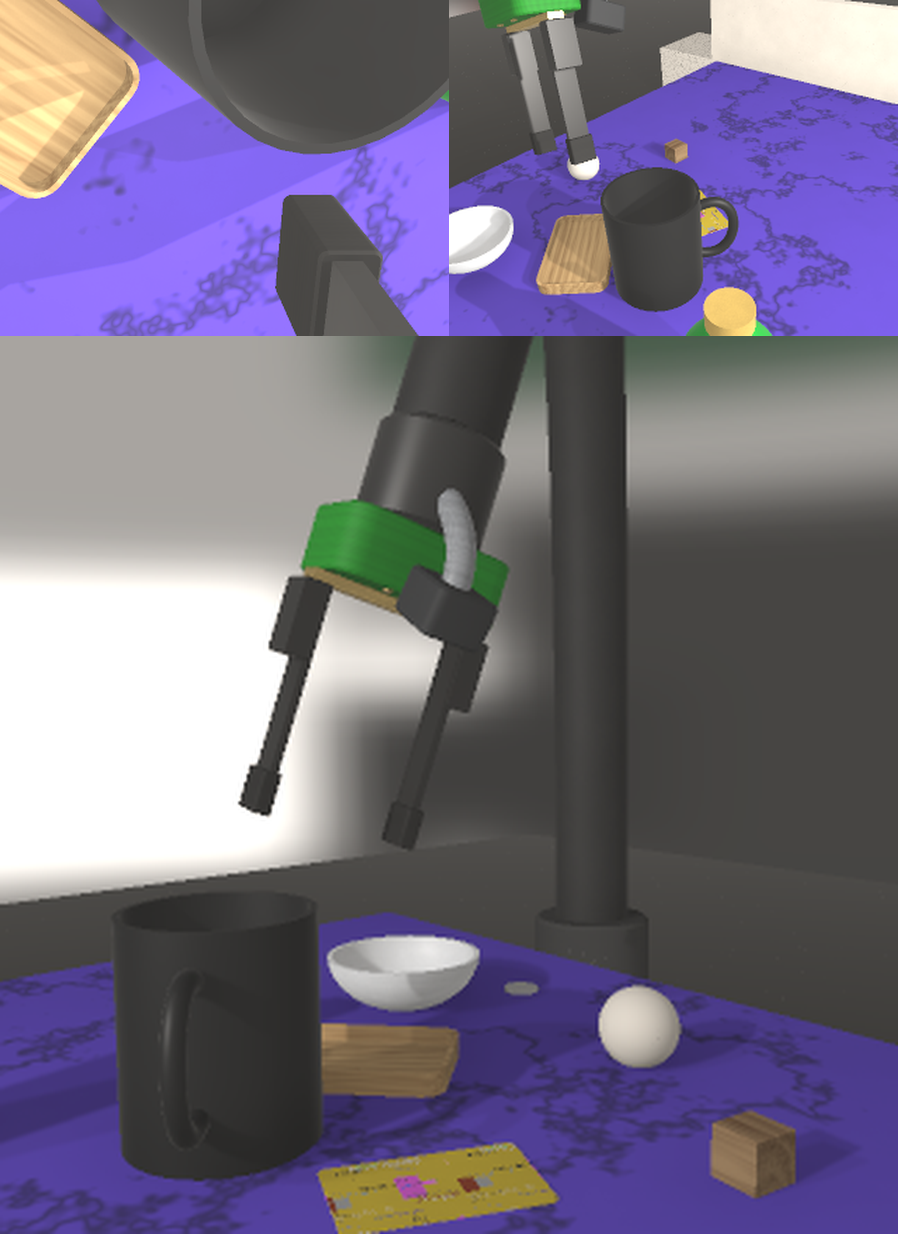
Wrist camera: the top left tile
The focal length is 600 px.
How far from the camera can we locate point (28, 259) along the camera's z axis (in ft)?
0.856

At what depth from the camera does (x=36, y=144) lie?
0.234 m

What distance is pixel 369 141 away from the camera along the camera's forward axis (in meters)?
0.171

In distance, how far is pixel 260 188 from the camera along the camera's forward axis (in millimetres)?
300

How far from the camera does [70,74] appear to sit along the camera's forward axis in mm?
227

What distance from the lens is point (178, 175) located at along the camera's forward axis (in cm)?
27.6

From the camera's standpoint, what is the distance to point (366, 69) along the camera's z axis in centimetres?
19.3
